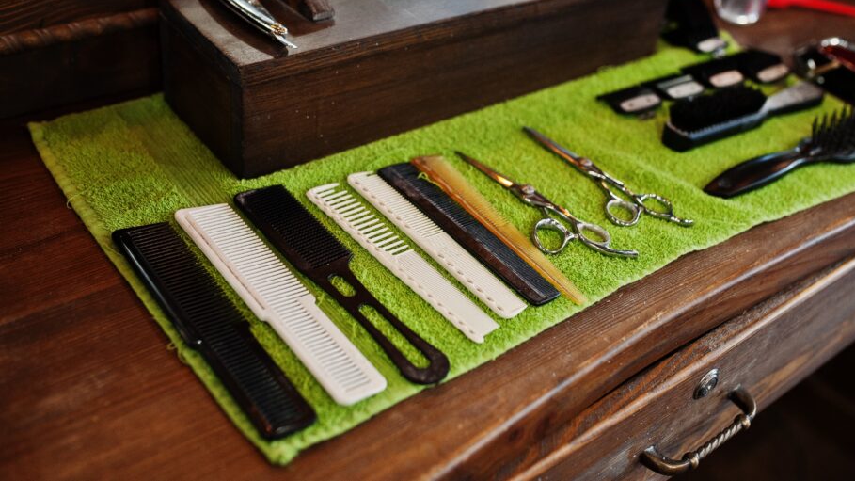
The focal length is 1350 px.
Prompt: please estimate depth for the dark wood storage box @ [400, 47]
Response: 1010 mm

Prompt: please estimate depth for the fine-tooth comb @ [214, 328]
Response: 843 mm

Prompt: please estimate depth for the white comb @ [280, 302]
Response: 864 mm

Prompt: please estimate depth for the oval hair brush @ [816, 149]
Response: 1091 mm

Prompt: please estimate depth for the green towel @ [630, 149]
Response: 1083 mm

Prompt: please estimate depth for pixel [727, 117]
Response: 1111 mm

